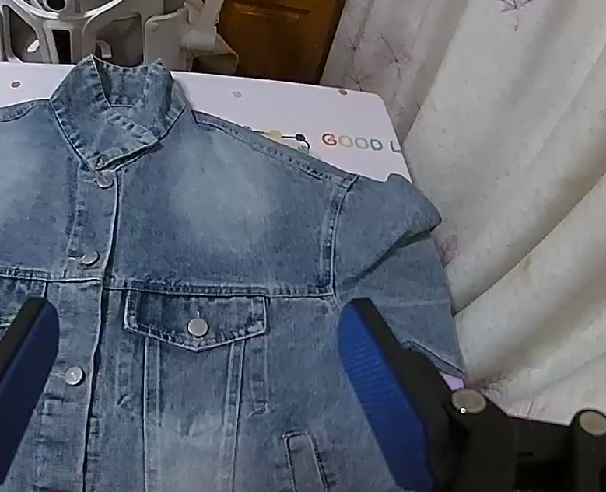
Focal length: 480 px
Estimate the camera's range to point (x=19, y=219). 0.405 m
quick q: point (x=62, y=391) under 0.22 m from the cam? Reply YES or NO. NO
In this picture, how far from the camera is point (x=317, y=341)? 0.420 m
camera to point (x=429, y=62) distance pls 0.758 m
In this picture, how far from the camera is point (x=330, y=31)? 1.162 m
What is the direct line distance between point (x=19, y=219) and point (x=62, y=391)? 0.183 m
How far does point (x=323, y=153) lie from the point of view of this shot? 0.568 m
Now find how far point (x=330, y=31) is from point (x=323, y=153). 0.744 m
